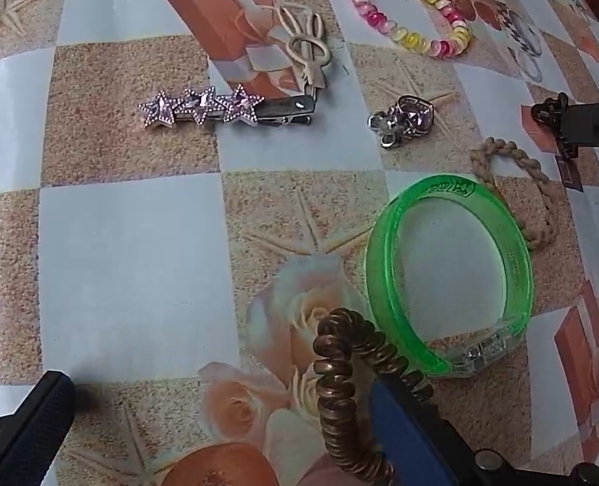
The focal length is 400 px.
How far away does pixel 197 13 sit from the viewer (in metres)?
0.149

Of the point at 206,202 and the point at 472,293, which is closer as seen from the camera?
the point at 206,202

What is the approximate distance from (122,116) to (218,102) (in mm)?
35

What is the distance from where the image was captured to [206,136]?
13.4cm

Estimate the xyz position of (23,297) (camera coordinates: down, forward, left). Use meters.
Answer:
(0.016, 0.102, 0.085)

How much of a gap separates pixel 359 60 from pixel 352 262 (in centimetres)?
9.3

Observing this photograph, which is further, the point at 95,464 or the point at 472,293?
the point at 472,293

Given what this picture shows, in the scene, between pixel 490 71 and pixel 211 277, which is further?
pixel 490 71

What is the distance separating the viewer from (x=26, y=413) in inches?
2.89

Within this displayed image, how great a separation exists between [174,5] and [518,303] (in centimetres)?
19.1

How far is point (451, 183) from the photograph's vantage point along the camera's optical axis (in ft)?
0.479

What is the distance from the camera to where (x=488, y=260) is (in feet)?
0.515

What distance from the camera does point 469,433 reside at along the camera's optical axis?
0.136 meters

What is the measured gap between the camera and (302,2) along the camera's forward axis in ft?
0.550

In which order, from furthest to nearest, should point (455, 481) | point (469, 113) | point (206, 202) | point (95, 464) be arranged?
point (469, 113) > point (206, 202) > point (95, 464) > point (455, 481)

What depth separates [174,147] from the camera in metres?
0.130

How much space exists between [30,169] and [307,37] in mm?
121

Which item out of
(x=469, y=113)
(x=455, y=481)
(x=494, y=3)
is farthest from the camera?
(x=494, y=3)

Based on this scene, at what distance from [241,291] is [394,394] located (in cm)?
5.6

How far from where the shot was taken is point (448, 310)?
0.475 ft

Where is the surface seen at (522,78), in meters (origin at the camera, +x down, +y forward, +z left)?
(-0.101, 0.207, -0.143)

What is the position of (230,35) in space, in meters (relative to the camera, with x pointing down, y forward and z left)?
(-0.087, 0.150, 0.025)
